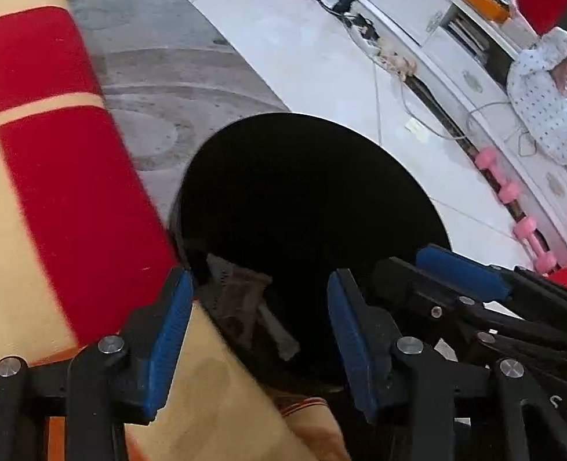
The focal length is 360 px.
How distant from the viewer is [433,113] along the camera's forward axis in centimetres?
136.8

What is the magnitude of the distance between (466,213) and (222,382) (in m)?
1.197

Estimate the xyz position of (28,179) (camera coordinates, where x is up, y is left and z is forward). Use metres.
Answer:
(0.023, 0.129, 0.146)

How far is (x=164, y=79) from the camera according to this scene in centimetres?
88.9

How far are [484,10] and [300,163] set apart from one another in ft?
4.289

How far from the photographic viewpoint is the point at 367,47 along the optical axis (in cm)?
142.5

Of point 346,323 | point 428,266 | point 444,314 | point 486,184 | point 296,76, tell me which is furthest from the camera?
point 486,184

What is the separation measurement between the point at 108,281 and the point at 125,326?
0.065m

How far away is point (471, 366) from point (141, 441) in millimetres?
121

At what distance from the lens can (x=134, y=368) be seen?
7.4 cm

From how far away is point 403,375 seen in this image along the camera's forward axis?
0.076 meters

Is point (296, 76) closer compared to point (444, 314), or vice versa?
point (444, 314)

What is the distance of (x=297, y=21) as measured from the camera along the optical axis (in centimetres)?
136.2

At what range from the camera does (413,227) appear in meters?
0.282

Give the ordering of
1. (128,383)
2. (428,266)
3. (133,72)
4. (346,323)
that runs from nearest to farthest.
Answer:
(128,383)
(346,323)
(428,266)
(133,72)

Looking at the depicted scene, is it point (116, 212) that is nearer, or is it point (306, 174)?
point (116, 212)

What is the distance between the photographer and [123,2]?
39.68 inches

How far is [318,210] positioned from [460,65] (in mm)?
1335

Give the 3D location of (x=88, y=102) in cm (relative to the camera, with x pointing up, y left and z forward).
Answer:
(7.6, 11.8, 18.4)

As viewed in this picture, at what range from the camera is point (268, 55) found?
1.131 metres

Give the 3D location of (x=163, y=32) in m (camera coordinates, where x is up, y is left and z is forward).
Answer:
(0.641, 0.388, 0.993)

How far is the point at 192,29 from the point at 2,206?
3.786 ft

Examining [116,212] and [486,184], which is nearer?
[116,212]
